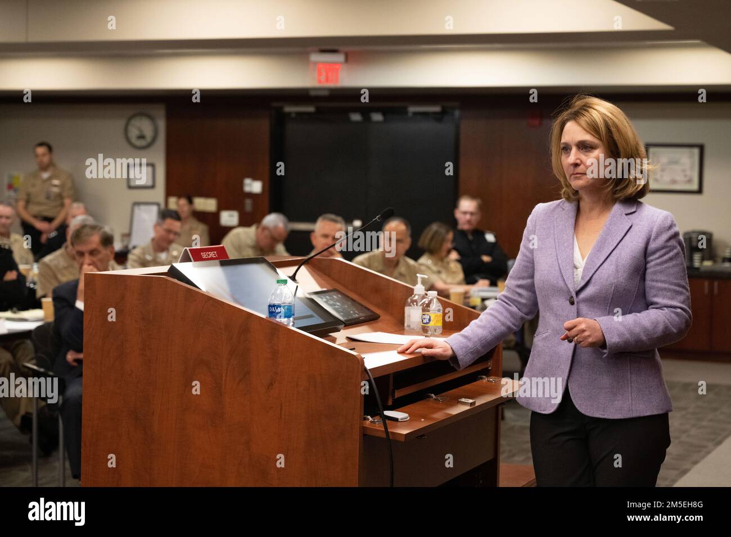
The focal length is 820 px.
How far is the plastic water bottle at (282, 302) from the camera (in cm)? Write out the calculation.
Edges: (282, 278), (280, 322)
Real span ≈ 13.3 cm
Span in the image = √((282 − 280)² + (322 − 278)²) = 44 px
Distance = focal length × real span / span in the image = 820 × 13.3 / 44 = 247.9 cm
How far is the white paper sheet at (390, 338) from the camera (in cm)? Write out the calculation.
Edges: (346, 336), (425, 338)
Real span ≈ 25.8 cm
Span in the image = √((425 − 346)² + (338 − 336)²) = 79 px
Distance = focal length × real span / span in the image = 820 × 25.8 / 79 = 267.8 cm
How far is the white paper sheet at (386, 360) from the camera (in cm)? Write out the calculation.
Edges: (365, 365), (410, 355)
Real span ≈ 13.4 cm
Span in the image = √((410 − 365)² + (365 − 355)²) = 46 px
Distance = focal length × real span / span in the image = 820 × 13.4 / 46 = 238.9 cm
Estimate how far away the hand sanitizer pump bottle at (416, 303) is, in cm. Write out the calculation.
Edges: (417, 274), (411, 333)
Real span ≈ 21.9 cm
Span in the image = √((417 − 411)² + (333 − 274)²) = 59 px
Distance = focal length × real span / span in the image = 820 × 21.9 / 59 = 304.4 cm
